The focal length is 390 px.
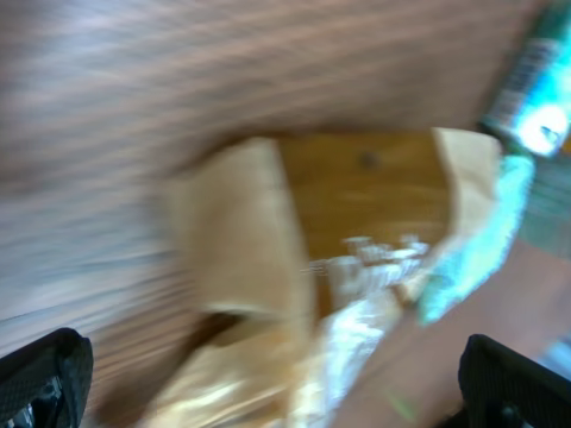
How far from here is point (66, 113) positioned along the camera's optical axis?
0.345 feet

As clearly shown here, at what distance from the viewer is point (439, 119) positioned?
0.207 m

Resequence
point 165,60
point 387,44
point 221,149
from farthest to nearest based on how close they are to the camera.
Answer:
point 387,44
point 221,149
point 165,60

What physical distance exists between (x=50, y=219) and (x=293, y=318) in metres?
0.079

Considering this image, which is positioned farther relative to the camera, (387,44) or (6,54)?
(387,44)

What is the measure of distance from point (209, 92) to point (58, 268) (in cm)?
7.6

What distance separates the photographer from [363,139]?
135mm

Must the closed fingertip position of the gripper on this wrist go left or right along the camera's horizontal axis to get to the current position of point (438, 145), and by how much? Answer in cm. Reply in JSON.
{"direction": "right", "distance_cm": 6.0}

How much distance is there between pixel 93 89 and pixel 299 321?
86 millimetres

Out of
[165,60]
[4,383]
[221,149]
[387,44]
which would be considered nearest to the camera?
[4,383]

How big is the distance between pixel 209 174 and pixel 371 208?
0.052 meters

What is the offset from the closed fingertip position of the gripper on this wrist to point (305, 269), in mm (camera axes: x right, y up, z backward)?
(9, 19, -8)

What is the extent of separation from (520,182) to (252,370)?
0.187m

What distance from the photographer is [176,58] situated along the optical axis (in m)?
0.116

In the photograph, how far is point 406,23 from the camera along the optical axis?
6.48 inches

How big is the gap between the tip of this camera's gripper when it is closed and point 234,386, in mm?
62

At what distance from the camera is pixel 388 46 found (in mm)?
165

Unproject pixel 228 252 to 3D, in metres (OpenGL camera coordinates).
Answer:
(-0.017, -0.012, -0.114)

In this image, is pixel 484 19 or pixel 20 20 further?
pixel 484 19

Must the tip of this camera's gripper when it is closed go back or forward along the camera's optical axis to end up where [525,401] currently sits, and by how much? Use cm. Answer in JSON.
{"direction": "back", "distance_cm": 2.2}

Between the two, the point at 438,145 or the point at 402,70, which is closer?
the point at 438,145

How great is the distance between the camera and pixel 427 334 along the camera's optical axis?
1.070 feet

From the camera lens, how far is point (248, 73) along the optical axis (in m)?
0.132

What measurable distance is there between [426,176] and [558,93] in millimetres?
134

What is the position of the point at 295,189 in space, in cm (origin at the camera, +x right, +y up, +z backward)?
(0.3, 0.7, -11.2)

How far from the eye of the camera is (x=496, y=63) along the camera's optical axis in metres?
0.216

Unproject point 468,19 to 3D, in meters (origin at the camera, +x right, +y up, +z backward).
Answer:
(0.087, 0.093, -0.187)
